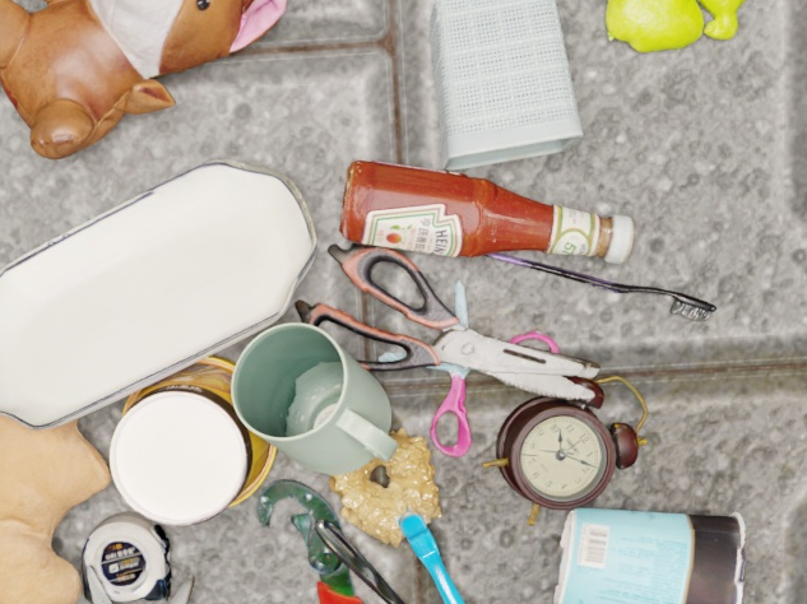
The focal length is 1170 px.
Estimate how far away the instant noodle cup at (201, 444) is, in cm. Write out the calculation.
Edges: (125, 502), (258, 436)
True size across the line of sight ≈ 10.6 cm
Apparent size = sqrt((258 - 125)^2 + (502 - 436)^2) = 148 px
Distance from the camera = focal length * true size / apparent size = 1170 * 10.6 / 148 = 83.8 cm
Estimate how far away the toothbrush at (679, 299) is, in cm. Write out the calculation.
Edges: (494, 253), (707, 318)
True size across the line of sight ≈ 16.3 cm
Apparent size = sqrt((707 - 494)^2 + (318 - 253)^2) = 223 px
Distance from the camera = focal length * true size / apparent size = 1170 * 16.3 / 223 = 85.5 cm
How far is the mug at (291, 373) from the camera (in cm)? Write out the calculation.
Edges: (252, 339), (385, 460)
True size across the line of sight ≈ 12.4 cm
Apparent size = sqrt((385 - 252)^2 + (460 - 339)^2) = 180 px
Distance from the camera = focal length * true size / apparent size = 1170 * 12.4 / 180 = 80.6 cm
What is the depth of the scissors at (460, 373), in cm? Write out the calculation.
Edges: (533, 330), (455, 458)
True size across the line of sight ≈ 11.1 cm
Apparent size = sqrt((533 - 455)^2 + (458 - 330)^2) = 150 px
Distance from the camera = focal length * true size / apparent size = 1170 * 11.1 / 150 = 86.6 cm
